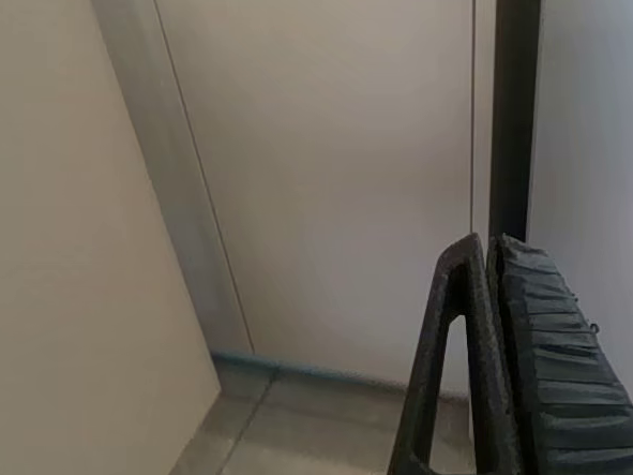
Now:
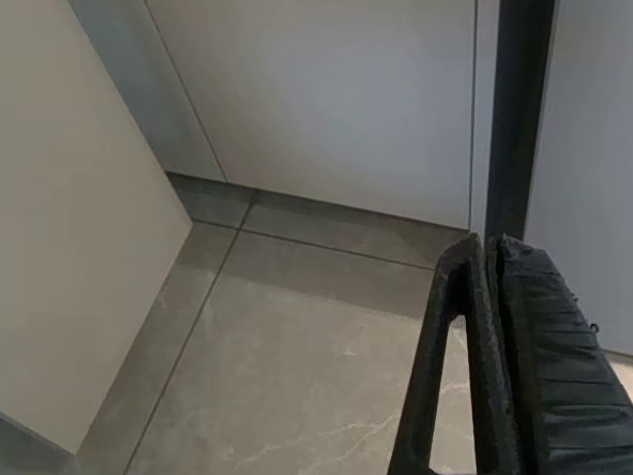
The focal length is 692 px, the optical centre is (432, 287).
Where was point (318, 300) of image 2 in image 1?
[329, 465]
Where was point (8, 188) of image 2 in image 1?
[85, 330]
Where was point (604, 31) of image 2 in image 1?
[567, 204]
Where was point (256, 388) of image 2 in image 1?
out of view
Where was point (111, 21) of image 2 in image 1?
[179, 214]
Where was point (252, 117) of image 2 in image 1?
[284, 293]
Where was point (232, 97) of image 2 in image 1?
[270, 275]
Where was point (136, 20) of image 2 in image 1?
[200, 213]
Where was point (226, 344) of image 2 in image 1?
out of view
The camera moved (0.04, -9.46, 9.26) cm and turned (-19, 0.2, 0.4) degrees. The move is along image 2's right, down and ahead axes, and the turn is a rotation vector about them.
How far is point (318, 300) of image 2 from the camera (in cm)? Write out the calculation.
Same point in image 1: (329, 465)
Lens distortion: small
Without the rotation = (329, 465) rotated by (19, -0.2, -0.4) degrees = (330, 232)
Parallax in y = 232 - 300 = -68 px
Pixels from centre = 232 - 287 = -55 px
Depth = (focal length · move down - pixels from centre · move ahead) / parallax = (692 · (-9.46) - (-55) · 9.26) / (-68) = (-6546.32 - (-509.3)) / (-68) = -6037.02 / (-68) = 88.8 cm
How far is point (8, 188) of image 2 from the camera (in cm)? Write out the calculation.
Same point in image 1: (85, 330)
Lens distortion: small
Without the rotation = (85, 330) rotated by (19, -0.2, -0.4) degrees = (69, 98)
Parallax in y = 98 - 188 = -90 px
Pixels from centre = 98 - 287 = -189 px
Depth = (focal length · move down - pixels from centre · move ahead) / parallax = (692 · (-9.46) - (-189) · 9.26) / (-90) = (-6546.32 - (-1750.14)) / (-90) = -4796.18 / (-90) = 53.3 cm
